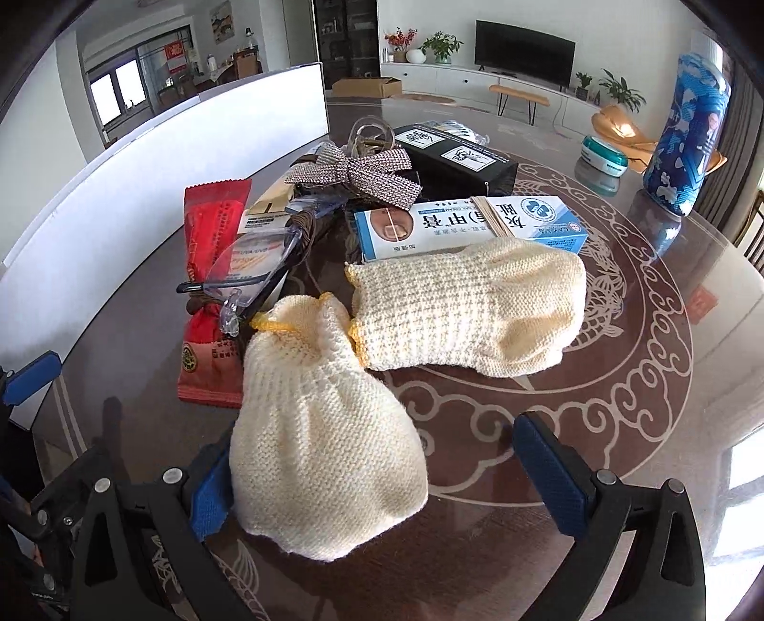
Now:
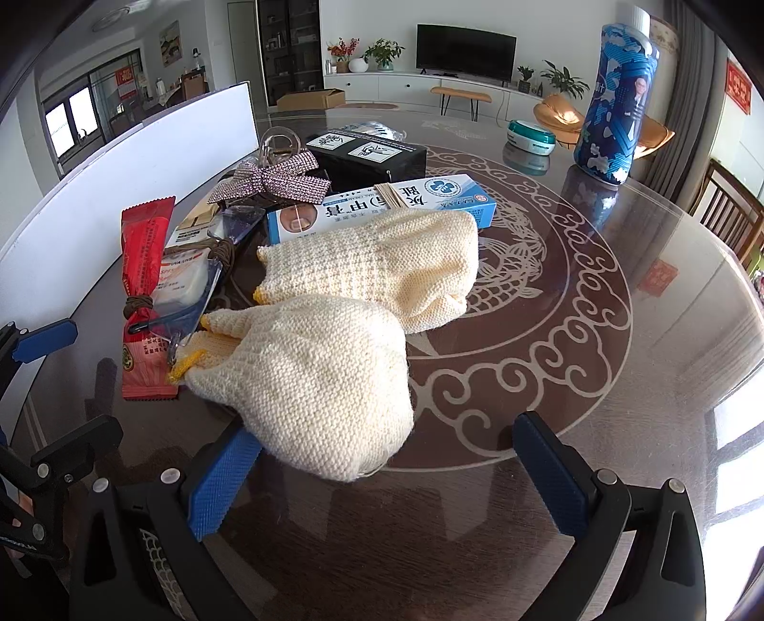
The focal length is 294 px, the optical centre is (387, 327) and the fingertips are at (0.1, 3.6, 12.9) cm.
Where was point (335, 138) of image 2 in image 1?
[423, 135]
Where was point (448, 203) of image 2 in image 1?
[546, 229]
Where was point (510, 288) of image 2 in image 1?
[596, 325]
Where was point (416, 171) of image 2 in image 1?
[506, 184]
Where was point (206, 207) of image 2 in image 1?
[281, 190]
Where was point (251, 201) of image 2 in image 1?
[332, 189]
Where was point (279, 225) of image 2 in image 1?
[371, 229]
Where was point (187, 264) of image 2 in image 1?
[261, 255]
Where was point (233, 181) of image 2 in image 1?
[314, 166]
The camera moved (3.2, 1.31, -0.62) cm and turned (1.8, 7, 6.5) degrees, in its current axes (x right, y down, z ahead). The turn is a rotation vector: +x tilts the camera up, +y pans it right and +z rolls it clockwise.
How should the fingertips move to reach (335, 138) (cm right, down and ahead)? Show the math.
Same point in image 1: (423, 135)
Lens distortion: too large to triangulate
Depth by eye ~ 21.1 cm
Right of the camera ~ -4.4 cm
Down from the camera ~ -16.2 cm
From the fingertips = (right, down, depth) - fingertips = (-4.4, -16.2, 21.1) - (0.1, 3.6, 12.9) = (-4.5, -19.8, 8.2) cm
Between the fingers? no
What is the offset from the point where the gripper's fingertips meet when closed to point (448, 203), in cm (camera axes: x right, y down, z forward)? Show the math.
Same point in image 1: (546, 229)
Lens distortion: too large to triangulate
Depth by eye ~ 16.7 cm
Right of the camera ~ 3.8 cm
Down from the camera ~ -7.7 cm
From the fingertips = (right, down, depth) - fingertips = (3.8, -7.7, 16.7) - (0.1, 3.6, 12.9) = (3.7, -11.3, 3.8) cm
Between the fingers? no
